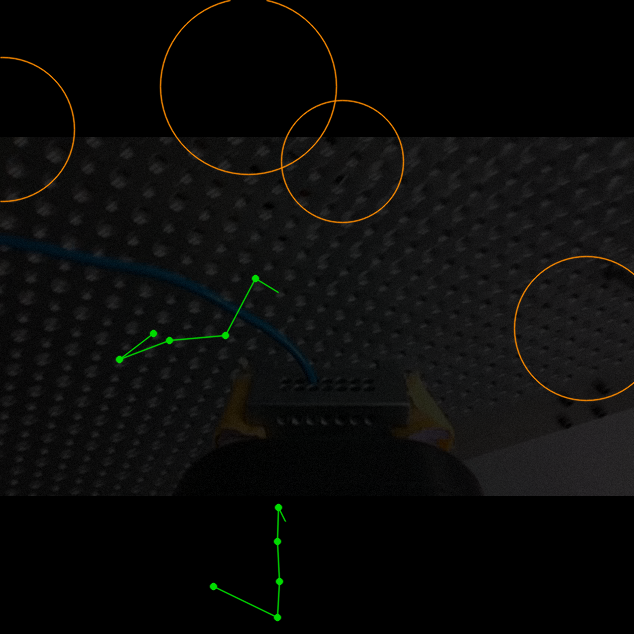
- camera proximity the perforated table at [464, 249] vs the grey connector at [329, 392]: the grey connector
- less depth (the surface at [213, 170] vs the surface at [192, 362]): the surface at [213, 170]
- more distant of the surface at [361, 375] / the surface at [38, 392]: the surface at [38, 392]
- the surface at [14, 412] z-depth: 29.8 centimeters
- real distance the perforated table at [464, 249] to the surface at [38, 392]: 28.4 centimeters
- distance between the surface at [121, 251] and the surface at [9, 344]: 9.6 centimeters
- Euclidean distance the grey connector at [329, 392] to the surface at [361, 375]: 1.2 centimeters
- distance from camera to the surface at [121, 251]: 24.1 centimeters
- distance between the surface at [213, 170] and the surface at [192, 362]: 12.8 centimeters
